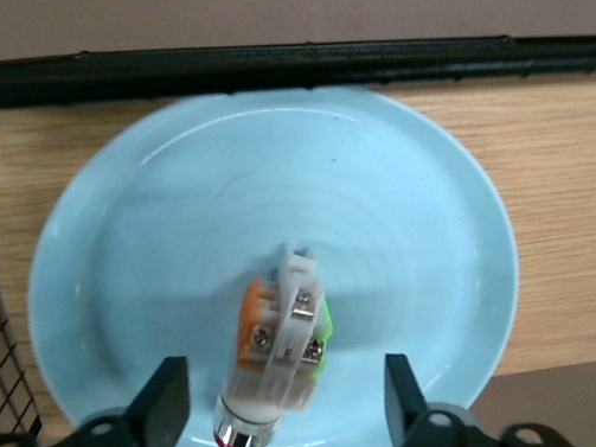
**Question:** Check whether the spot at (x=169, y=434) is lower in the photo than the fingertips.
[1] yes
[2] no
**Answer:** [1]

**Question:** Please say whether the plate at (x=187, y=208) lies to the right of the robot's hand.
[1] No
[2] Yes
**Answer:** [1]

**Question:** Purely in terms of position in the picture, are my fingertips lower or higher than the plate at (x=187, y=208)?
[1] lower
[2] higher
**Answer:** [1]

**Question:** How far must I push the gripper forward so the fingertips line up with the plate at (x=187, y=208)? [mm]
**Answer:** 14 millimetres

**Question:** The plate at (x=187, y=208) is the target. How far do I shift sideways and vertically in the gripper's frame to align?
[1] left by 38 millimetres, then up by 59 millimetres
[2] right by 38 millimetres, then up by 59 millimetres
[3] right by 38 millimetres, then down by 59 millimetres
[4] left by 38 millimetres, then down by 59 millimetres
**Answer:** [1]

